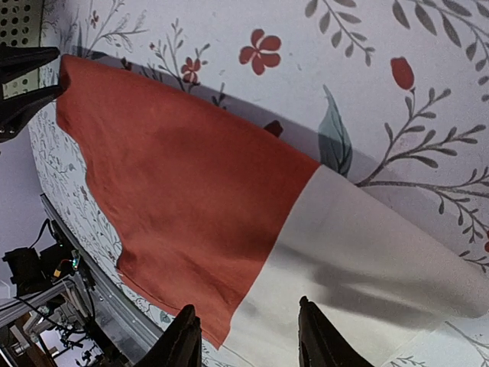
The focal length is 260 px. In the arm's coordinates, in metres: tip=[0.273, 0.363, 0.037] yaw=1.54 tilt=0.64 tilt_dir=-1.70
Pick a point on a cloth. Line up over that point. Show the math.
Cloth: pixel (260, 228)
Spot straight below the gripper: (277, 284)
Gap right in the image ≈ -0.008 m
Gap up in the image ≈ 0.029 m
Image right, in the arm's axes = (cos(yaw), sin(yaw)) = (cos(1.54), sin(1.54)) = (0.031, 1.000)
Image up, in the arm's axes = (-sin(yaw), cos(yaw)) = (-1.000, 0.031)
Move = gap right * image right + gap up * image up = -0.008 * (0.031, 1.000) + 0.029 * (-1.000, 0.031) = (-0.029, -0.007) m
New position = tip + move = (0.273, 0.363) + (-0.029, -0.007) = (0.244, 0.356) m
Distance to move = sqrt((-0.029)^2 + (-0.007)^2) = 0.030 m
Lined up before moving (within 0.02 m)? 0.030 >= 0.02, so no
